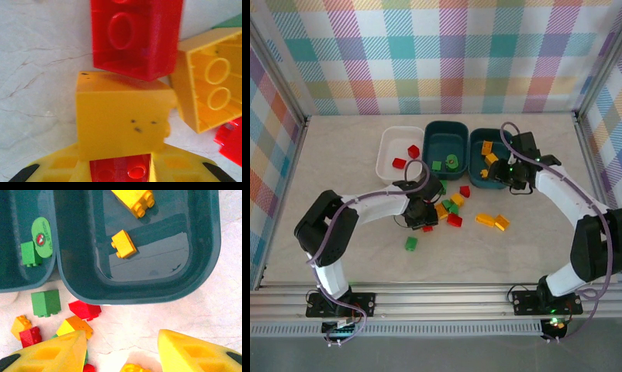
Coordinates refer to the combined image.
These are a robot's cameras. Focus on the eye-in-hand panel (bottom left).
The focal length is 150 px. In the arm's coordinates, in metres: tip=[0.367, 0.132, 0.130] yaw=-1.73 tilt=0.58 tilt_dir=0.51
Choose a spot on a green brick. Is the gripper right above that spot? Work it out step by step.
Green brick: at (46, 303)
Where the gripper would land: (153, 306)
Gap right in the image: about -0.167 m
Gap up in the image: about 0.000 m
Image right, in the arm's axes = (cos(yaw), sin(yaw)) = (cos(-1.73), sin(-1.73)) = (-0.159, -0.987)
Image up, in the arm's axes = (-sin(yaw), cos(yaw)) = (0.987, -0.159)
Move = gap right * image right + gap up * image up = -0.167 * (-0.159, -0.987) + 0.000 * (0.987, -0.159) = (0.027, 0.165) m
New position = tip + move = (0.367, 0.132) + (0.027, 0.165) = (0.394, 0.297) m
Distance to move = sqrt(0.027^2 + 0.165^2) = 0.167 m
Lined up (within 0.02 m)? 0.167 >= 0.02, so no
